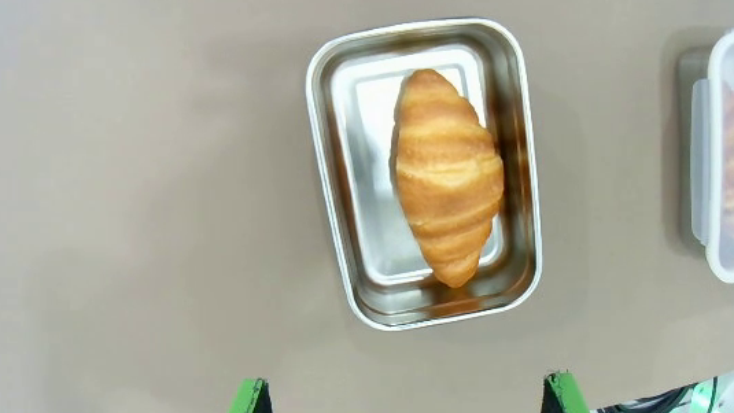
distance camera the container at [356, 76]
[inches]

Approximately 12.4 in.

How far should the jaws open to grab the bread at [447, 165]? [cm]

Approximately 6.7 cm.

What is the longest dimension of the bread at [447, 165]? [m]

Approximately 0.136 m.

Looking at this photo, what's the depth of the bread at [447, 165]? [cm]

Approximately 29.3 cm.

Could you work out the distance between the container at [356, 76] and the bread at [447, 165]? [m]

Approximately 0.090 m.

